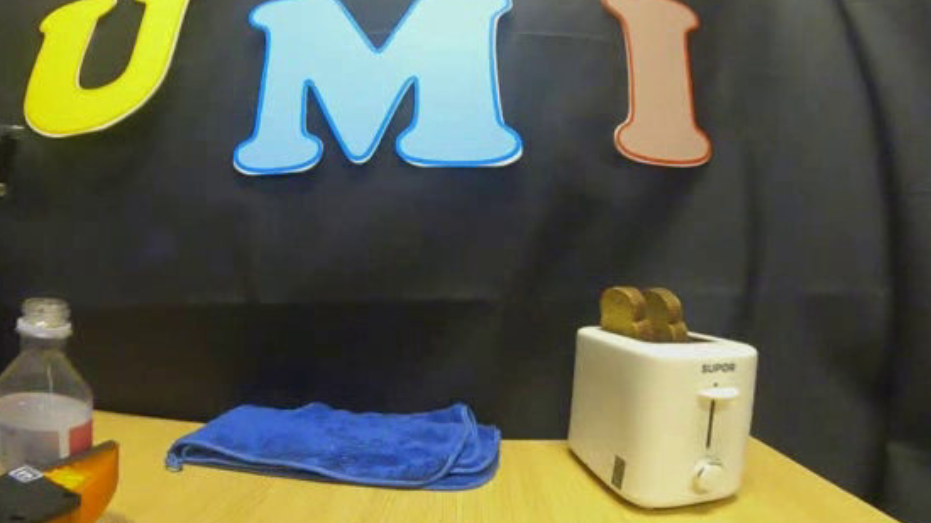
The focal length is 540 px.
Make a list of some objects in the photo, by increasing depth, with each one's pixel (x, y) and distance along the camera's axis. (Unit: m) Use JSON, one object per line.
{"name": "white toaster", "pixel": [661, 423], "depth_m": 0.408}
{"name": "blue towel", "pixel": [444, 449], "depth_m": 0.545}

